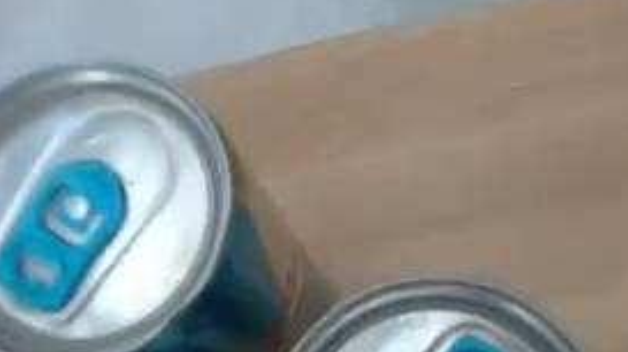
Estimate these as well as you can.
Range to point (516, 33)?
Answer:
It's 26.4 cm away.
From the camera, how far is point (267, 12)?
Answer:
Roughly 33.6 cm.
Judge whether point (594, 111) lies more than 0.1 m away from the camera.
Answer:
yes
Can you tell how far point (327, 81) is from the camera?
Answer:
About 27.0 cm from the camera.
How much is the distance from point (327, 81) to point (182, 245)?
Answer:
15.9 cm or so.
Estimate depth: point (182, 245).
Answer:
Roughly 11.9 cm from the viewpoint.
